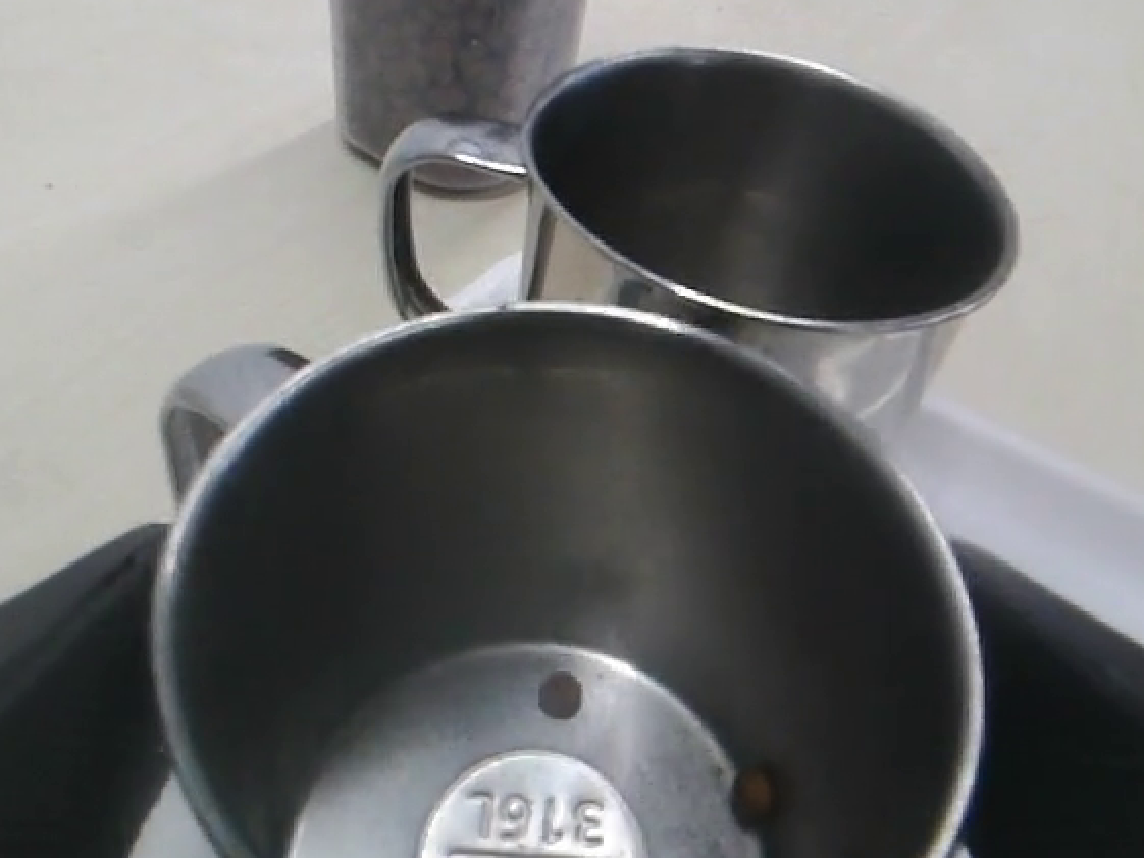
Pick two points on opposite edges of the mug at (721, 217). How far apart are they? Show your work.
Actual size ≈ 9.6 cm
Edges: (398, 137), (1000, 287)
Size in pixels = √((1000 − 398)² + (287 − 137)²) = 620 px
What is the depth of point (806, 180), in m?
0.191
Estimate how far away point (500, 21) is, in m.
0.236
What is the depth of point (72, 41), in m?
0.298
